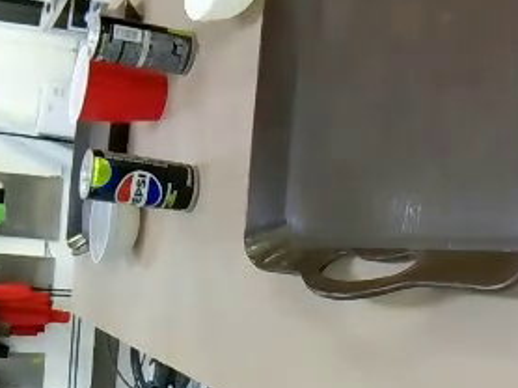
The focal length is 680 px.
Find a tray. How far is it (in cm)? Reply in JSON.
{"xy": [401, 146], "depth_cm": 38.5}
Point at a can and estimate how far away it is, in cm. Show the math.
Pixel: (127, 180)
Opposite edges: (80, 172), (196, 191)
Size in pixels = √((196 - 80)² + (191 - 172)²) = 118 px
True size ≈ 12.2 cm
Distance from the camera = focal length × true size / size in pixels = 680 × 12.2 / 118 = 70.3 cm
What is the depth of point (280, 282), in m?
0.516
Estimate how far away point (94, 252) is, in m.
1.049
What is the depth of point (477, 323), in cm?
32.7
